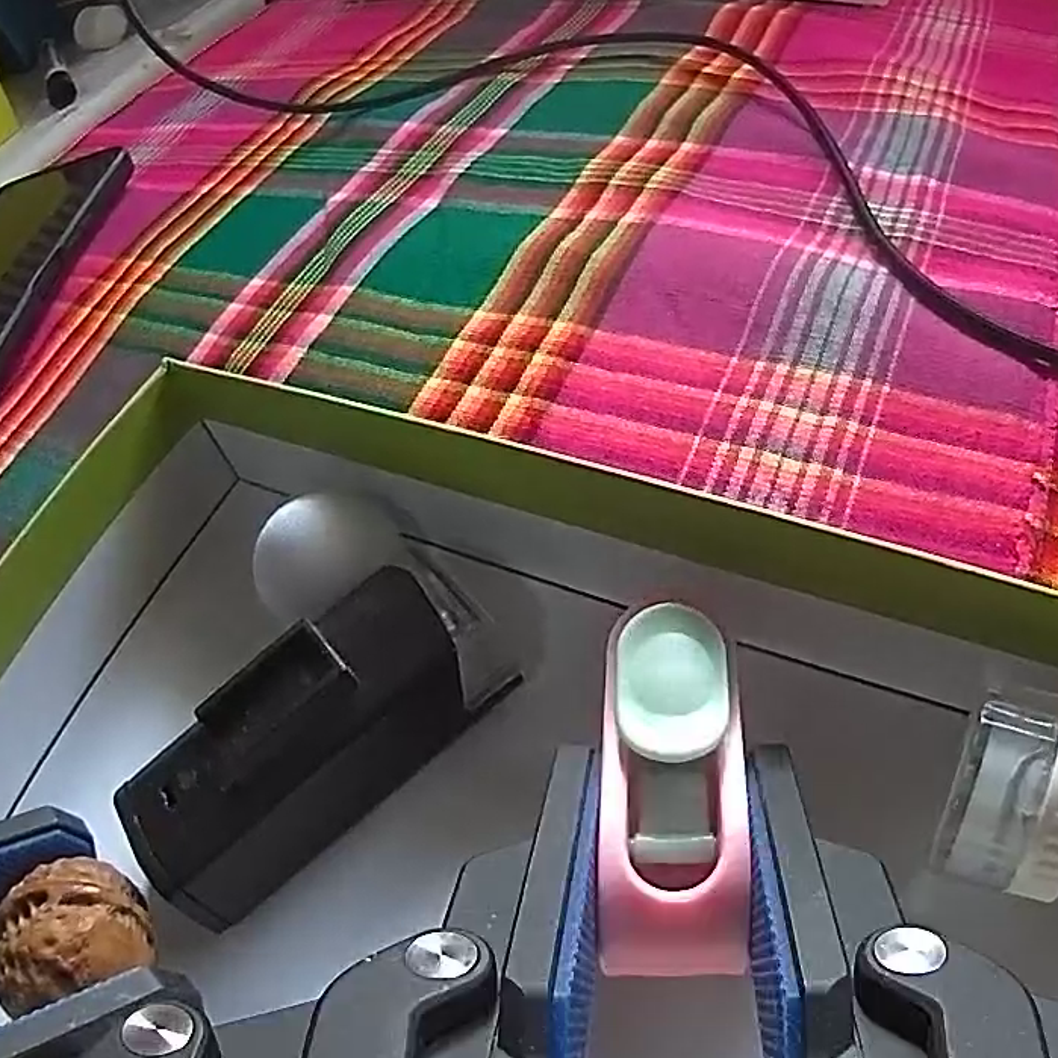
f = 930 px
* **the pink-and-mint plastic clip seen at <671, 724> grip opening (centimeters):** 1.8
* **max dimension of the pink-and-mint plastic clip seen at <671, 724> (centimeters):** 4.9
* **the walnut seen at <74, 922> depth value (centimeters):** 10.3
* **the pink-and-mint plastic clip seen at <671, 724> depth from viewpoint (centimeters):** 11.3
